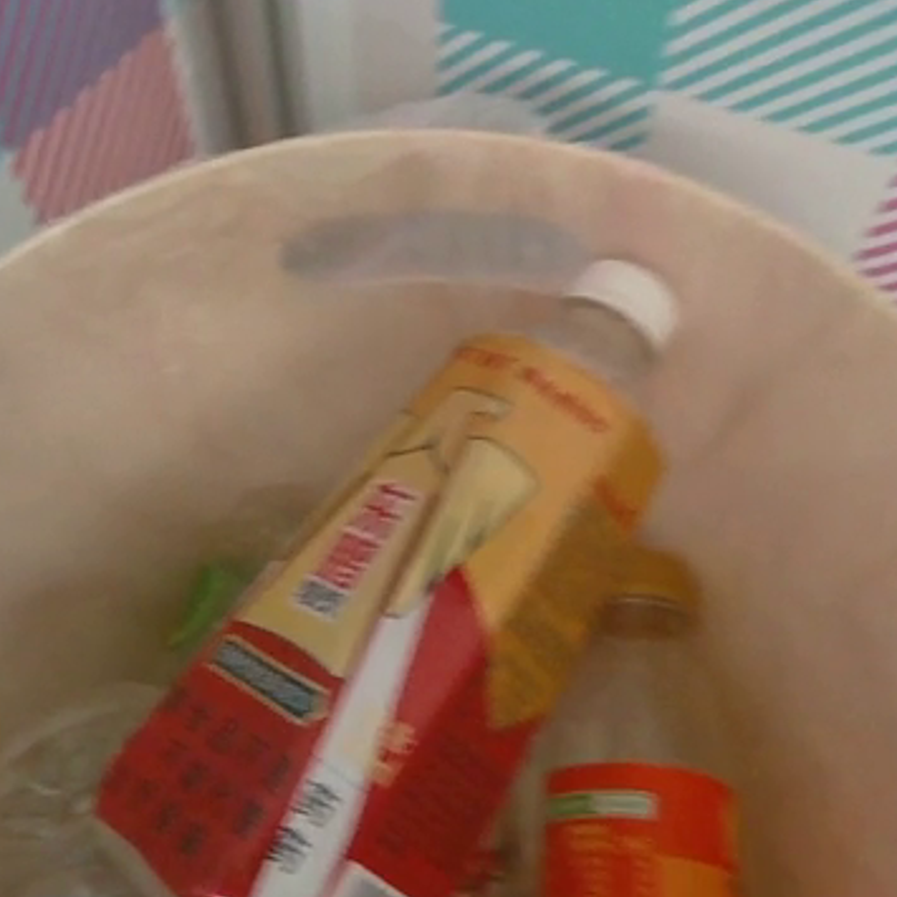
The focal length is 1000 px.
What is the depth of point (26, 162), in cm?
33.3
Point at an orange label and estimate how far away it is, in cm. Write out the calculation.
Position in the image: (625, 789)
Edges: (544, 837), (731, 837)
Size in pixels = 731 − 544 = 187 px
Real size ≈ 5.2 cm
Depth = focal length × real size ÷ size in pixels = 1000 × 5.2 ÷ 187 = 27.8 cm
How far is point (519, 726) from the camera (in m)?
0.22
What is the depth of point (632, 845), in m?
0.27
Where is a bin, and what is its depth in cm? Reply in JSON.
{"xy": [56, 385], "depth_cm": 25.3}
